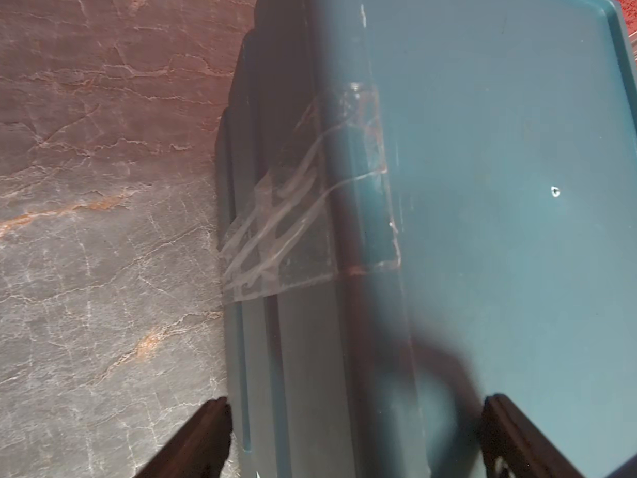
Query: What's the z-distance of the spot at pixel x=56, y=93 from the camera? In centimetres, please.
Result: 27
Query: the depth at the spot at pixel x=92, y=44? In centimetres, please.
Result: 28
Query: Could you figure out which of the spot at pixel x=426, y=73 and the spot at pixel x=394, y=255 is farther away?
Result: spot at pixel x=426, y=73
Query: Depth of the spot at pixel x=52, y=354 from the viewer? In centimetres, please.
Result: 25
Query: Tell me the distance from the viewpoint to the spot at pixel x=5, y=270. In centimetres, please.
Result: 25
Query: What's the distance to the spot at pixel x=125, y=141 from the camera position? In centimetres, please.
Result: 28
